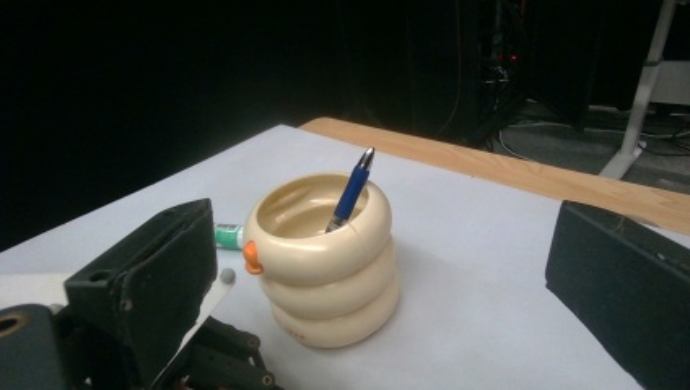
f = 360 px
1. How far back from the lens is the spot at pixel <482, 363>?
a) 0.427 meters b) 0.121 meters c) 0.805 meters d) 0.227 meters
d
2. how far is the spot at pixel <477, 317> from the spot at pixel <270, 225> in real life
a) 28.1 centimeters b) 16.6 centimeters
b
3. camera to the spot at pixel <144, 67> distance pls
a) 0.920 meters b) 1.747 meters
a
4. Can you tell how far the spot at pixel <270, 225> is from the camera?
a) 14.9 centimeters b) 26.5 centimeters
b
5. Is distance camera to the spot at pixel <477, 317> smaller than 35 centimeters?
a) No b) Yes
b
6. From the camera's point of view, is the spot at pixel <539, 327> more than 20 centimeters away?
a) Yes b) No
a
